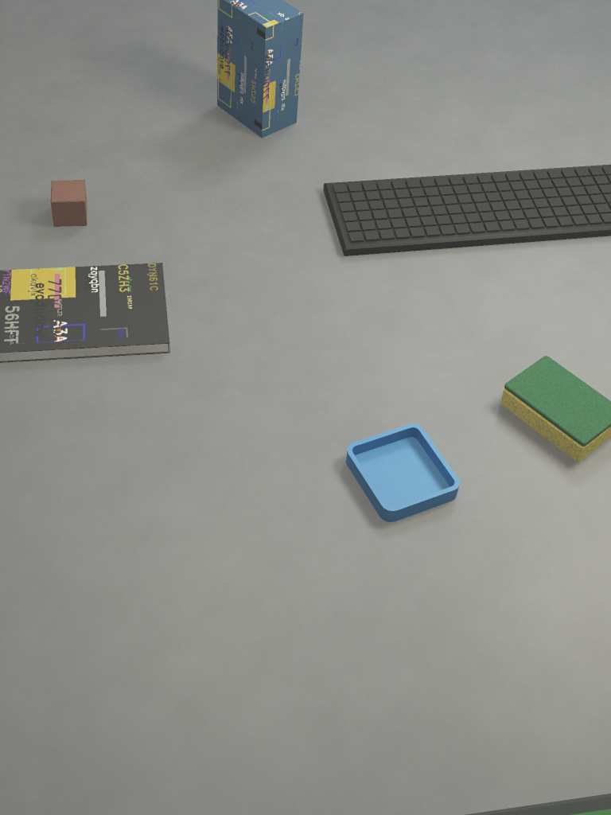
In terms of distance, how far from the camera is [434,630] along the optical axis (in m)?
1.059

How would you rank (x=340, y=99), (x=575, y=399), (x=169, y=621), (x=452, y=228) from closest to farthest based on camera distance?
(x=169, y=621) < (x=575, y=399) < (x=452, y=228) < (x=340, y=99)

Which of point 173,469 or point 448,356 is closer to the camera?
point 173,469

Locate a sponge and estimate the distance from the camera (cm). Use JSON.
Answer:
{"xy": [559, 407], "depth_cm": 121.3}

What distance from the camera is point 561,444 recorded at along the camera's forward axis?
120.8cm

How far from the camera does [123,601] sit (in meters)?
1.060

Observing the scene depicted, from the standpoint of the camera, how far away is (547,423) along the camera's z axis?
120.9 centimetres

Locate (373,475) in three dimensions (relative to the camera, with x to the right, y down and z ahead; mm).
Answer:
(68, 68, 1173)

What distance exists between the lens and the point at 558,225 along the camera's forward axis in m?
1.442

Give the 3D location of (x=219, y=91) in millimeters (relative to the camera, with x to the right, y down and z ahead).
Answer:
(-116, -427, 1582)

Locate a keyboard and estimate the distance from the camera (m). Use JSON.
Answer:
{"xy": [470, 209], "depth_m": 1.453}

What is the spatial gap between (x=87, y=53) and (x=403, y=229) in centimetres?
57.9

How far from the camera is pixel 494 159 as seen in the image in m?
1.557

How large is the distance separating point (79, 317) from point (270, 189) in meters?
0.338

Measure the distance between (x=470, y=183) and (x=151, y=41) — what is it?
21.42 inches

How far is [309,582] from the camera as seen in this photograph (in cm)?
108.6

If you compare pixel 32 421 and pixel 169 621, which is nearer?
pixel 169 621

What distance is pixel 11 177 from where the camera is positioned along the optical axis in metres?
1.469

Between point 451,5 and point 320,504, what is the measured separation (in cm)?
101.7
